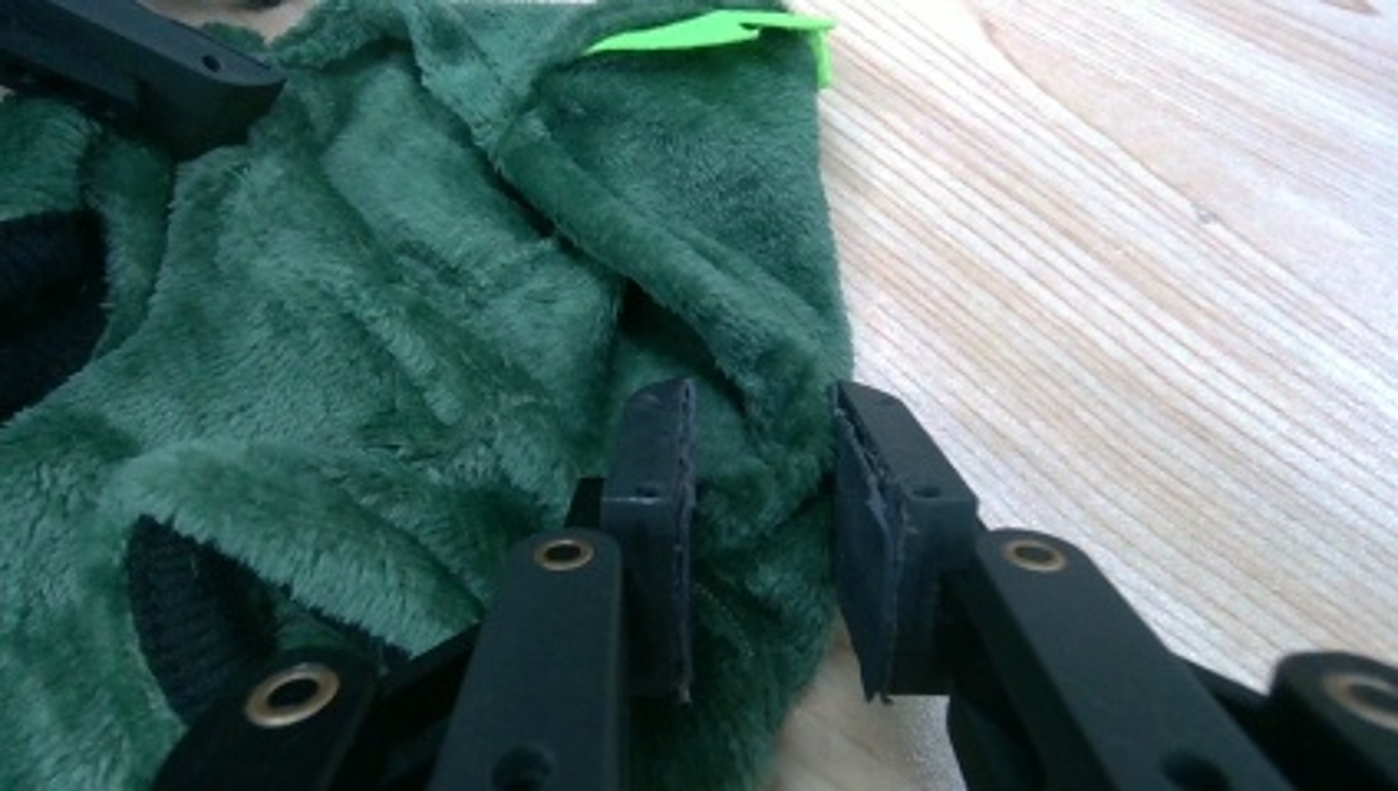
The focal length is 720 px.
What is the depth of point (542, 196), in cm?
10.7
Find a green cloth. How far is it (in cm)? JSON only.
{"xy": [506, 229], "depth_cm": 10.9}
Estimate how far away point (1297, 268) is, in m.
0.123
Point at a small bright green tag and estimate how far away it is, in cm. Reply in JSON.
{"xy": [670, 34], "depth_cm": 12.0}
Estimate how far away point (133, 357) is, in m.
0.092
